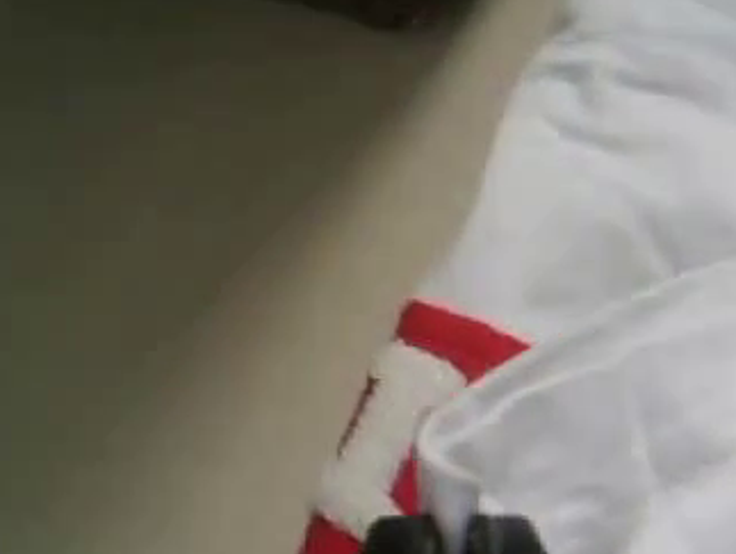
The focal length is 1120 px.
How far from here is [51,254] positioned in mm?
394

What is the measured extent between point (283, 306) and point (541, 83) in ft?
0.33

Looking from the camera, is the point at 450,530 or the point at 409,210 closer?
the point at 450,530

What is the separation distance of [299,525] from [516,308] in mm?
83

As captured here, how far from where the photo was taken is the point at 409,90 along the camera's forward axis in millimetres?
348

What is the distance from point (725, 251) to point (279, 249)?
0.14 meters

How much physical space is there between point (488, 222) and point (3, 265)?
0.606 ft

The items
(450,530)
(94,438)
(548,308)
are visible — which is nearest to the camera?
(450,530)

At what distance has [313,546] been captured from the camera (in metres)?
0.30

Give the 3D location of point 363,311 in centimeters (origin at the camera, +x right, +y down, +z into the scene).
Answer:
(-0.1, 1.0, 32.3)

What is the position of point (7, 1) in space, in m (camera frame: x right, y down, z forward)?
(-0.143, -0.110, 0.466)

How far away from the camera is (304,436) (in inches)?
12.40

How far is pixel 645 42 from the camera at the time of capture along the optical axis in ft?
1.02

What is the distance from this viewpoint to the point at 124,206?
0.39 m

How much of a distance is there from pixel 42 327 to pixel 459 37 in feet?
0.55

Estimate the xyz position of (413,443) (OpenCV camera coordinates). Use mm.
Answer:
(12, 43, 285)

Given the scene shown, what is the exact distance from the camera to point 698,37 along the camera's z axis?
305mm

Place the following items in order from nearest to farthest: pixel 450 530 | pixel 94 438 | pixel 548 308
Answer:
pixel 450 530, pixel 548 308, pixel 94 438

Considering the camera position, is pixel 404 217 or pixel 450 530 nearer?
pixel 450 530

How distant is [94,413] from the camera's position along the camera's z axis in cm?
35.6

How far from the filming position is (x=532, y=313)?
0.29 meters

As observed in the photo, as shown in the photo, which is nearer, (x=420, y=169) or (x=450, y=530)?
(x=450, y=530)

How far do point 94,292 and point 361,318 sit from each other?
103mm
